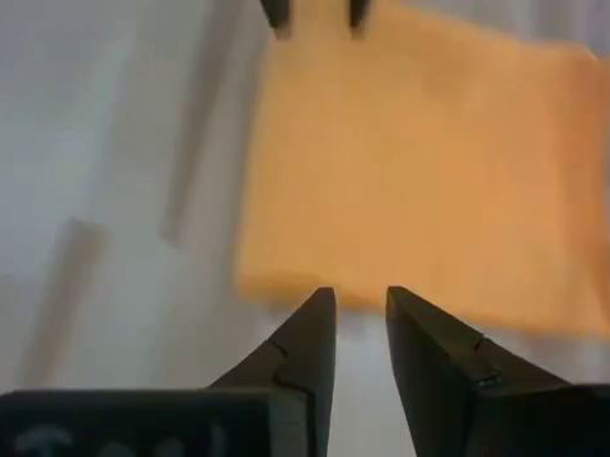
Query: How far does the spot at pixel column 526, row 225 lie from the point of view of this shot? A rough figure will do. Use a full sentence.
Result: The camera sees the spot at pixel column 526, row 225 at a depth of 217 mm.
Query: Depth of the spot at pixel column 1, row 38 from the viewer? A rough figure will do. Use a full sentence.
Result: Seen from the camera, the spot at pixel column 1, row 38 lies at a depth of 185 mm.
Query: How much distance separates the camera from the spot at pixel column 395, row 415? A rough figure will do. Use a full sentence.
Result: The spot at pixel column 395, row 415 lies at roughly 181 mm from the camera.
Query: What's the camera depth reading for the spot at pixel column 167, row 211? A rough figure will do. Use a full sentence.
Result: The estimated depth of the spot at pixel column 167, row 211 from the camera is 182 mm.
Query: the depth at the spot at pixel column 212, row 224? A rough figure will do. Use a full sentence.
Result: From the look of it, the spot at pixel column 212, row 224 is 185 mm from the camera.
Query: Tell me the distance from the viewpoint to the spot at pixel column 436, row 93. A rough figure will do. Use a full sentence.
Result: The estimated depth of the spot at pixel column 436, row 93 from the camera is 225 mm.
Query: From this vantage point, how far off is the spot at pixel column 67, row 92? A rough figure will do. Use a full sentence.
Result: The spot at pixel column 67, row 92 is at a depth of 185 mm.
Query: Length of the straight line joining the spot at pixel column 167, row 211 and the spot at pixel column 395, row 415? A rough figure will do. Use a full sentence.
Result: distance from the spot at pixel column 167, row 211 to the spot at pixel column 395, row 415 is roughly 136 mm
